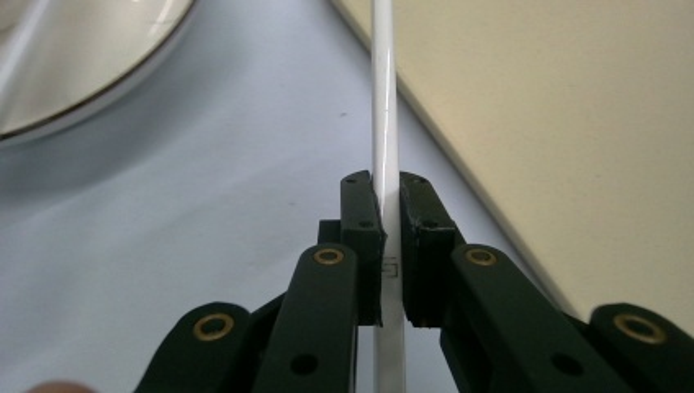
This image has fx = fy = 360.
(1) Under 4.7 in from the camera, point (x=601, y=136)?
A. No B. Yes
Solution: A
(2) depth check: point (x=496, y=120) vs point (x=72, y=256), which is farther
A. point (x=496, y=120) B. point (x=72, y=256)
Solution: A
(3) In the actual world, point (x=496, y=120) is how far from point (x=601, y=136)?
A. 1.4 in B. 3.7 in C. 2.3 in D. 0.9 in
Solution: C
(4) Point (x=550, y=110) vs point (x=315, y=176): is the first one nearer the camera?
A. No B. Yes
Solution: A
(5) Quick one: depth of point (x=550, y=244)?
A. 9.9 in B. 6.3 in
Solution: B
